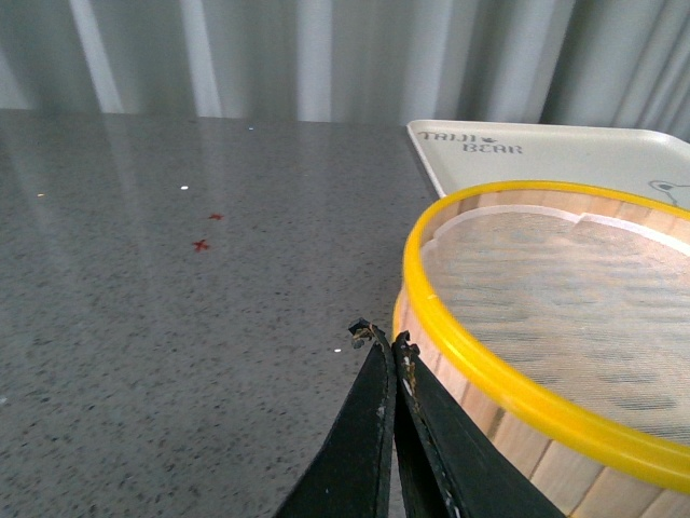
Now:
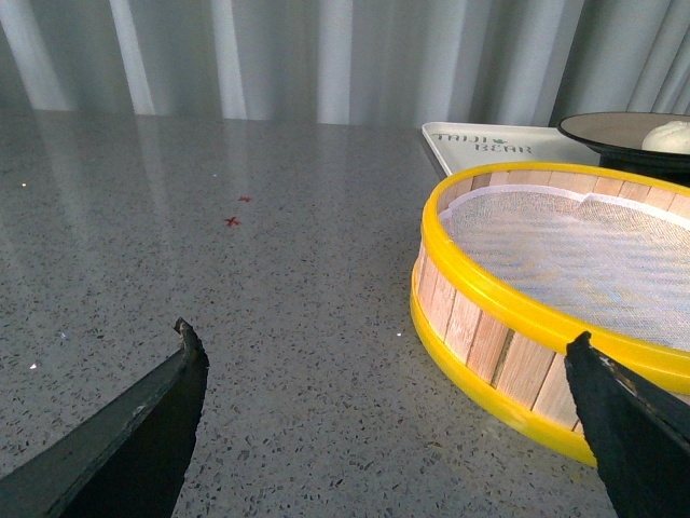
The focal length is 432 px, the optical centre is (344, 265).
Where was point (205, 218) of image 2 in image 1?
[171, 241]
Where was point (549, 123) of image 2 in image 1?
[539, 118]
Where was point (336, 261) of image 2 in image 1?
[313, 293]
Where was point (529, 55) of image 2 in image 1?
[520, 48]
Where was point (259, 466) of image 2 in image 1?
out of view
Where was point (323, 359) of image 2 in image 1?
[296, 421]
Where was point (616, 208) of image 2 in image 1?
[612, 230]
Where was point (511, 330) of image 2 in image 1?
[501, 409]
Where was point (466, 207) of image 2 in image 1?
[453, 233]
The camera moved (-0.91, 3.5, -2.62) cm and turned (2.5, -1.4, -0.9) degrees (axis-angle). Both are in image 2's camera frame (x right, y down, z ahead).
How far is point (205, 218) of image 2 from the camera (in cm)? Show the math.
Match in image 1: (171, 241)
Lens distortion: small
With the camera's turn undone = (171, 241) rotated by (-2.5, 1.4, 0.9) degrees = (184, 257)
Disparity in y = 257 − 218 = 39 px
Pixels from centre = 257 − 265 = -8 px
Depth = (focal length × move down − pixels from centre × move ahead) / disparity = (432 × 3.5 − (-8) × (-2.62)) / 39 = (1512 − 20.96) / 39 = 1491.04 / 39 = 38.2 cm
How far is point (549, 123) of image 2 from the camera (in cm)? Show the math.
Match in image 1: (539, 118)
Lens distortion: small
With the camera's turn undone = (539, 118) rotated by (-2.5, 1.4, 0.9) degrees = (551, 140)
Disparity in y = 140 − 123 = 17 px
Pixels from centre = 140 − 265 = -125 px
Depth = (focal length × move down − pixels from centre × move ahead) / disparity = (432 × 3.5 − (-125) × (-2.62)) / 17 = (1512 − 327.5) / 17 = 1184.5 / 17 = 69.7 cm
